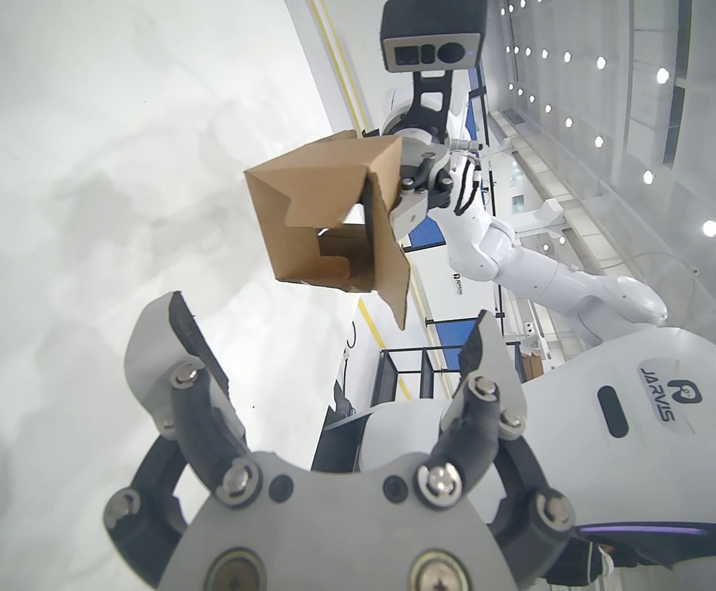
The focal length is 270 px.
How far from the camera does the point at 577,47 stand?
12.487 feet

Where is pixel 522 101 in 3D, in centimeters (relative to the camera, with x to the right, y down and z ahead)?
(380.6, -419.3, 531.9)

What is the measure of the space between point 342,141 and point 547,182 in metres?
6.671

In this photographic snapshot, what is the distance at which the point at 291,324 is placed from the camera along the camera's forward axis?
398mm

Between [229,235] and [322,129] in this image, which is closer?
[229,235]

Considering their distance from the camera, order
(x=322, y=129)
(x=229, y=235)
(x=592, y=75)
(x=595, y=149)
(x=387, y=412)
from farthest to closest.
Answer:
(x=595, y=149) > (x=592, y=75) > (x=387, y=412) > (x=322, y=129) > (x=229, y=235)

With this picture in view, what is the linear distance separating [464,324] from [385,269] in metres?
3.952

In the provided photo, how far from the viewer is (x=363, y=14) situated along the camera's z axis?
7.014 ft

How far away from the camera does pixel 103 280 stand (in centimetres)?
18.8

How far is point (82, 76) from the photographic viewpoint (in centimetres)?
17.8

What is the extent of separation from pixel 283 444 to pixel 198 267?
9.68 inches

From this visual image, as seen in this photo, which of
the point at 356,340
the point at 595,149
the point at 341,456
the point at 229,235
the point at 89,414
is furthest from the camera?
the point at 595,149

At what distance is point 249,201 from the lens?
34.0 centimetres

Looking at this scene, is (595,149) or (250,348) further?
(595,149)

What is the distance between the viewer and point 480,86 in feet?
7.287

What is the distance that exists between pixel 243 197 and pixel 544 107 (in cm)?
728.9

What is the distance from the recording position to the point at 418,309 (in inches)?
150.34

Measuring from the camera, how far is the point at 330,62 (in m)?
2.303

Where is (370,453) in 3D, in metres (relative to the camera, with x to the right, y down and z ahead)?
(0.062, 0.334, 0.579)

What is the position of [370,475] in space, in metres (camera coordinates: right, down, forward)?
(0.006, 0.038, 0.058)

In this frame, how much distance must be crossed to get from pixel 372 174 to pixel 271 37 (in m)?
0.490

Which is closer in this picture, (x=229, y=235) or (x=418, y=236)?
(x=229, y=235)

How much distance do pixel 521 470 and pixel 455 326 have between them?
4.009 m
